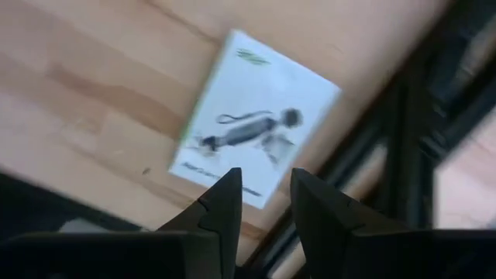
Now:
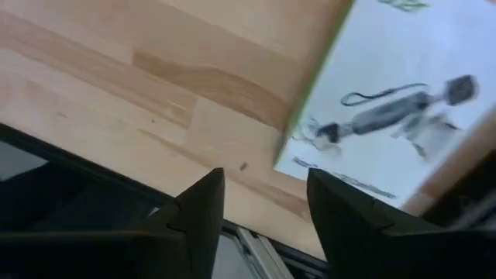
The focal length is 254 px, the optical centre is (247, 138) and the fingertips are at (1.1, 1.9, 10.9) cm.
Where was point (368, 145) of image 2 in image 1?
[238, 153]
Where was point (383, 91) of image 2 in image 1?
[244, 114]
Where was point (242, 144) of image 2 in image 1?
[145, 151]
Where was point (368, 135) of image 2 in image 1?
[238, 146]
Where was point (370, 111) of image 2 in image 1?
[237, 128]
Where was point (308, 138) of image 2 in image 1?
[195, 147]
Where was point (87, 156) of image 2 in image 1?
out of view
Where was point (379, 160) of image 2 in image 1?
[246, 166]
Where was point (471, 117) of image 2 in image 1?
[300, 136]
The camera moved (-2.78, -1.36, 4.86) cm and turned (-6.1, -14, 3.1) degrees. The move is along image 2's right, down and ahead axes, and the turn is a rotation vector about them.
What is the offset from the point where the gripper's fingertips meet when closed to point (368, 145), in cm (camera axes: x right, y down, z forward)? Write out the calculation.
In image 1: (238, 153)
Lens distortion: small
Corrected for the turn = (238, 153) rotated by (6.1, 14, -3.1) degrees = (301, 125)
Parallax in x = 301 - 368 = -67 px
Pixels from centre = 301 - 247 = 54 px
Depth = (focal length · move right - pixels from centre · move ahead) / parallax = (254 · (-2.78) - 54 · 4.86) / (-67) = (-706.12 - 262.44) / (-67) = -968.56 / (-67) = 14.5 cm
Right of the camera = (x - centre x) · depth / focal length = (368 - 247) · 14.5 / 254 = 6.9 cm
Down from the camera = (y - centre y) · depth / focal length = (145 - 138) · 14.5 / 254 = 0.4 cm
From the fingertips = (right, down, depth) - fingertips = (6.9, 0.4, 14.5) - (1.1, 1.9, 10.9) = (5.8, -1.5, 3.6) cm
Would closing now pinch that exact spot? no
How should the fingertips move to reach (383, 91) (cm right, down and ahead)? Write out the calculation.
In image 1: (244, 114)
Lens distortion: small
Corrected for the turn = (244, 114) rotated by (6.1, 14, -3.1) degrees = (306, 84)
Parallax in x = 306 - 383 = -77 px
Pixels from centre = 306 - 247 = 59 px
Depth = (focal length · move right - pixels from centre · move ahead) / parallax = (254 · (-2.78) - 59 · 4.86) / (-77) = (-706.12 - 286.74) / (-77) = -992.86 / (-77) = 12.9 cm
Right of the camera = (x - centre x) · depth / focal length = (383 - 247) · 12.9 / 254 = 6.9 cm
Down from the camera = (y - centre y) · depth / focal length = (91 - 138) · 12.9 / 254 = -2.4 cm
From the fingertips = (right, down, depth) - fingertips = (6.9, -2.4, 12.9) - (1.1, 1.9, 10.9) = (5.8, -4.3, 2.0) cm
Would closing now pinch that exact spot? no
